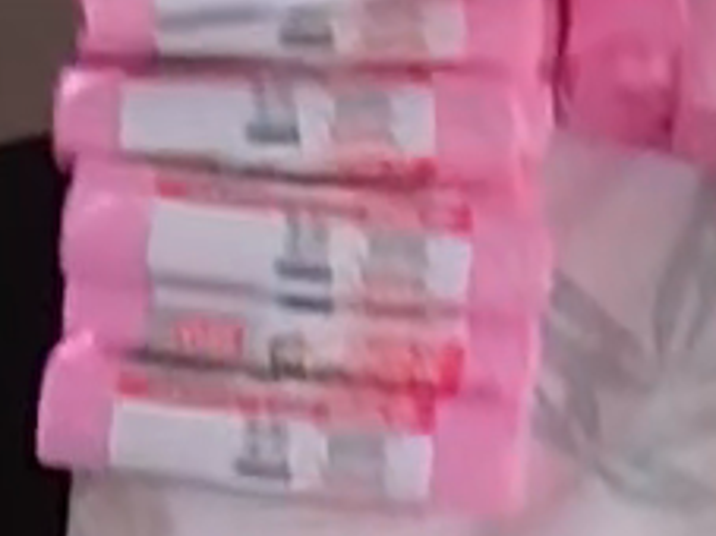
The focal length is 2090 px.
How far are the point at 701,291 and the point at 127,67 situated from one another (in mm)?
161

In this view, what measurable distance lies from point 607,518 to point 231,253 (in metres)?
0.115

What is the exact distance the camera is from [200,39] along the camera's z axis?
0.526 metres

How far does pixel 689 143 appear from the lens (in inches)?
22.33

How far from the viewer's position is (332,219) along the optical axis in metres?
0.508

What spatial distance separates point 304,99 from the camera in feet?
1.699

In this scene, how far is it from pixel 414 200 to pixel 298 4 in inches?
2.23

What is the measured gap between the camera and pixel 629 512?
52.5 cm

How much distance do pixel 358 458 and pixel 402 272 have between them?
0.047m

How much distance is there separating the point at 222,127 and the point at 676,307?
129 millimetres

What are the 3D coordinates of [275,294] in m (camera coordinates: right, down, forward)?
(-0.020, 0.007, 0.514)

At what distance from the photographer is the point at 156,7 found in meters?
0.517

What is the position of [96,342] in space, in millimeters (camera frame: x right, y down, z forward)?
(-66, 19, 520)

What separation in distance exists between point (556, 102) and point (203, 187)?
0.336 feet

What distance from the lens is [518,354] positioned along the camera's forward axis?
1.714ft

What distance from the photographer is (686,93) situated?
54.6 centimetres

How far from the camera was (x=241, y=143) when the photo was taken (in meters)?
0.521

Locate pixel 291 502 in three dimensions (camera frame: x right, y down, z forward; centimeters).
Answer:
(-1.6, 5.8, 51.6)
